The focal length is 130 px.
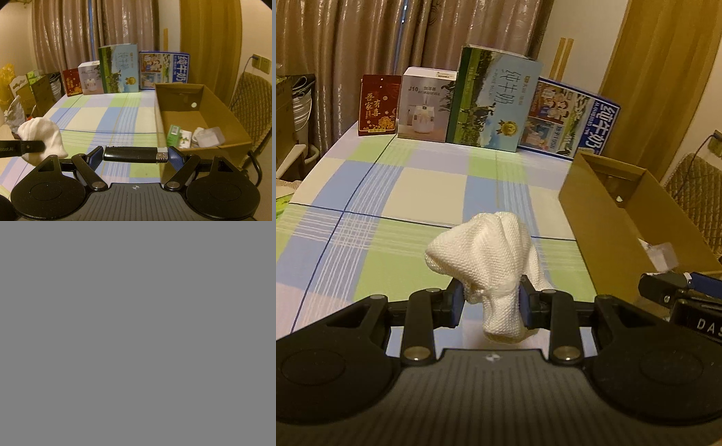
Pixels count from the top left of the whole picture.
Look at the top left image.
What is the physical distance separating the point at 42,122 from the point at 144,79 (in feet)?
2.028

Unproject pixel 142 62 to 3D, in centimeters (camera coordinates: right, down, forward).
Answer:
(3.4, -30.1, 65.3)

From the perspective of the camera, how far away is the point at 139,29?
1.267 m

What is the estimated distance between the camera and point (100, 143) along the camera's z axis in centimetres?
41.1

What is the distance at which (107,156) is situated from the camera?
0.130 metres

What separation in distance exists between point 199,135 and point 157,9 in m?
1.500

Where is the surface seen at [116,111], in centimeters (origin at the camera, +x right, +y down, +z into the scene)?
(-8.8, -2.7, 56.7)

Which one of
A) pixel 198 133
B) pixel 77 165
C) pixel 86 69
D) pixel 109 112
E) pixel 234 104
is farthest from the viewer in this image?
pixel 234 104

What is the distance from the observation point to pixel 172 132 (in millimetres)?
347

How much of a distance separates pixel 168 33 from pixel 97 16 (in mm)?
939

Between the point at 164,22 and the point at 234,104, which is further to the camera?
the point at 164,22

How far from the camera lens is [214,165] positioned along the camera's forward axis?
6.9 cm

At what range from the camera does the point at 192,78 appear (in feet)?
2.514

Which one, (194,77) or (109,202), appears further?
(194,77)

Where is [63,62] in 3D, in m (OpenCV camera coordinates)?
(-0.984, -0.746, 1.406)

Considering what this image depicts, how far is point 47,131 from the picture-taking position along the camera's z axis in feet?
0.582

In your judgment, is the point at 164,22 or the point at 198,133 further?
the point at 164,22

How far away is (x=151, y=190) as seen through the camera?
2.11 inches

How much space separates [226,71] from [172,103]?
2.014 ft

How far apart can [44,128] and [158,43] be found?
5.098ft

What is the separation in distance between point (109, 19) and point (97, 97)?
1.155 metres

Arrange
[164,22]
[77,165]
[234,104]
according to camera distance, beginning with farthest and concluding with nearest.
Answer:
[164,22] > [234,104] > [77,165]

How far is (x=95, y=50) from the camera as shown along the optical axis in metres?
1.352
